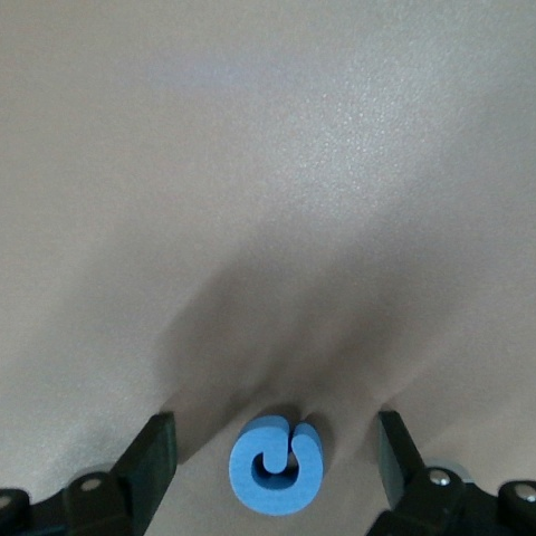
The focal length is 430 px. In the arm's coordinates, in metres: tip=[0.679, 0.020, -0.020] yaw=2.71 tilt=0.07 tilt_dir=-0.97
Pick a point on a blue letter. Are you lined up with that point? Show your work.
Blue letter: at (277, 465)
Spot straight below the gripper: (275, 427)
Offset right in the image ≈ 0.003 m
Offset up in the image ≈ -0.003 m
Image right, in the arm's axes = (cos(yaw), sin(yaw)) = (cos(2.71), sin(2.71)) = (-0.908, 0.418)
Image up, in the arm's axes = (-sin(yaw), cos(yaw)) = (-0.418, -0.908)
Move = offset right * image right + offset up * image up = 0.003 * (-0.908, 0.418) + (-0.003) * (-0.418, -0.908) = (-0.001, 0.004) m
Goal = tip + move = (0.679, 0.020) + (-0.001, 0.004) = (0.678, 0.024) m
Length of the move = sqrt((-0.001)^2 + 0.004^2) = 0.004 m
Lined up (within 0.02 m)? 0.004 < 0.02, so yes
